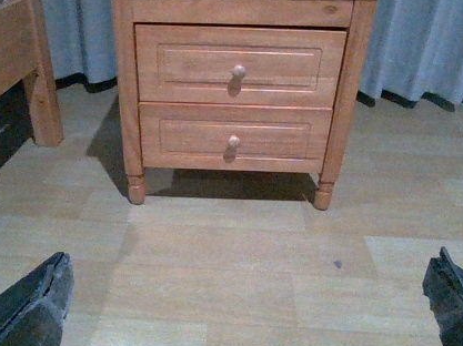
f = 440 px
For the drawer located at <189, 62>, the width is 13.8 centimetres.
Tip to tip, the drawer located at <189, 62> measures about 36.2 centimetres.
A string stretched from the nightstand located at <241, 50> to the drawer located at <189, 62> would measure 9.6 centimetres.
